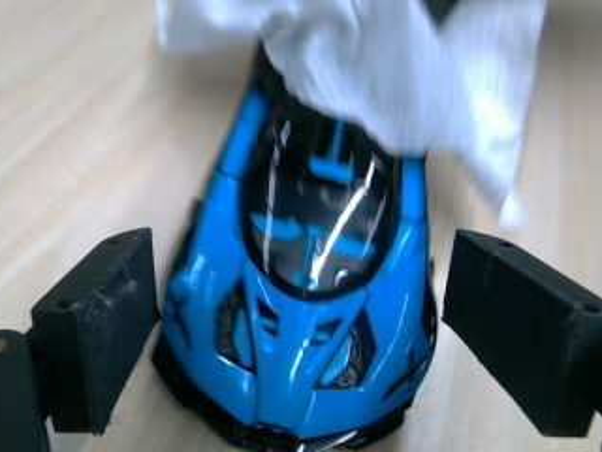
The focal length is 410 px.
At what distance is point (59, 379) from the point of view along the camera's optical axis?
0.06 m

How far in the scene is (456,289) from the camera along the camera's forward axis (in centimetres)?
8.6

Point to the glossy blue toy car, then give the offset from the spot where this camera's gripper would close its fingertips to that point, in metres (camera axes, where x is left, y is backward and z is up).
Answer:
(309, 283), offset (-0.002, 0.025, -0.005)

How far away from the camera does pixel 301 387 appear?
0.08 metres

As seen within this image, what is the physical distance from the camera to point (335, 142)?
4.07 inches

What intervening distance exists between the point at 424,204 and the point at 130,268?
0.07 metres

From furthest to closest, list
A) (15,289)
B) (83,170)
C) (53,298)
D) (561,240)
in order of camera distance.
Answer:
(561,240) → (83,170) → (15,289) → (53,298)

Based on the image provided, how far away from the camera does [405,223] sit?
100 millimetres

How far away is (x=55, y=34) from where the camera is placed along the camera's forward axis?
16.9cm

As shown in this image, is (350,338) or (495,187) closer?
(350,338)

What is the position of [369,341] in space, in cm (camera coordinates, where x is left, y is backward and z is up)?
(-1.4, -8.6, -2.4)

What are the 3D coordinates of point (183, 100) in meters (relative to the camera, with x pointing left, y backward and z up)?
(0.047, -0.160, 0.050)

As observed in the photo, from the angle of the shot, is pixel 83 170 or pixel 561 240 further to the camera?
pixel 561 240

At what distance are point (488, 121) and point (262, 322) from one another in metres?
0.08

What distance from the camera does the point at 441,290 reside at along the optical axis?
126 mm

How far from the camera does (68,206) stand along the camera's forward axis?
0.413 ft

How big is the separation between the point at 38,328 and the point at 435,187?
0.14 metres
